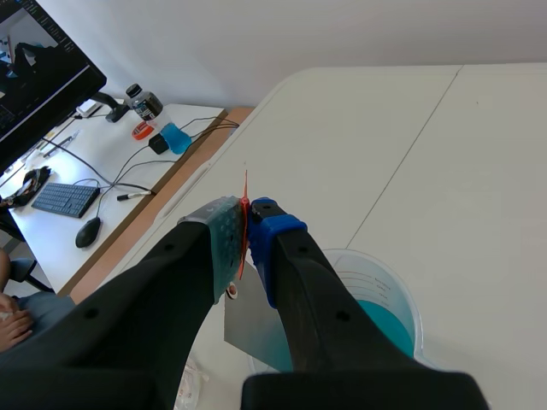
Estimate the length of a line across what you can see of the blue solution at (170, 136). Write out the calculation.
Physical size ≈ 8.3 cm
Edge pixels: (162, 130), (186, 148)
Size in pixels = √((186 − 162)² + (148 − 130)²) = 30 px
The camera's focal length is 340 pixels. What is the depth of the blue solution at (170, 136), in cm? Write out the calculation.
Distance from the camera = focal length × physical size / size in pixels = 340 × 8.3 / 30 = 94.1 cm
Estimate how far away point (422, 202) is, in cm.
30.6
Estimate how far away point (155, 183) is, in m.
0.953
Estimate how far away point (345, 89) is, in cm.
46.1
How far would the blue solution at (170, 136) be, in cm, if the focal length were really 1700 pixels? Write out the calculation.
Distance from the camera = focal length × physical size / size in pixels = 1700 × 8.3 / 30 = 470.3 cm
